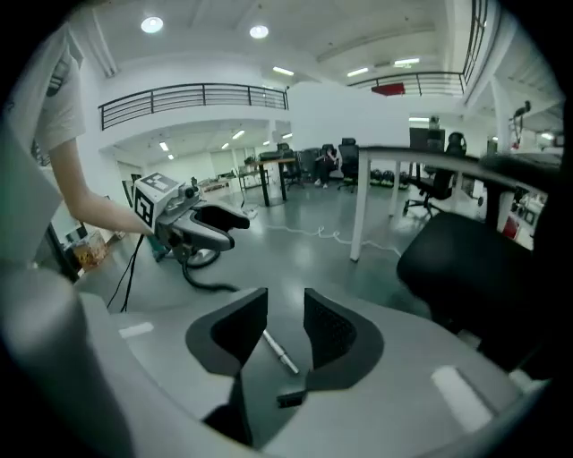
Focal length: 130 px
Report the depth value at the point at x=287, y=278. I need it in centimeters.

82.2 centimeters

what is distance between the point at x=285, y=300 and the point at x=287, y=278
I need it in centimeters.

15.8 centimeters

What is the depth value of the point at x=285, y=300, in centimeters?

68.0 centimeters

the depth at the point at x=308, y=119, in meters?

3.714 meters

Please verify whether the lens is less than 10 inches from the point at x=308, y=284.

no

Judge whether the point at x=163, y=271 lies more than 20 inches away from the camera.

yes

